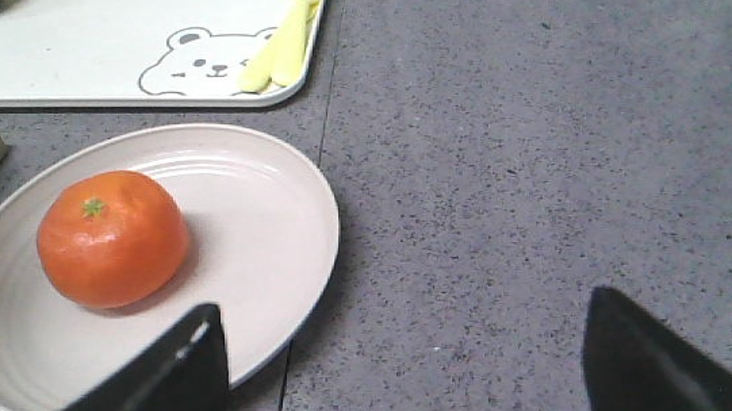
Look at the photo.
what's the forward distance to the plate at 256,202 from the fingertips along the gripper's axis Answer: 26.7 cm.
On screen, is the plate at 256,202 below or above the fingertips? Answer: Above.
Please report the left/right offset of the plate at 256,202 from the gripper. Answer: Left: 9.1 cm.
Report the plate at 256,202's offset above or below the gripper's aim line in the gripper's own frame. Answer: Down: 9.1 cm.
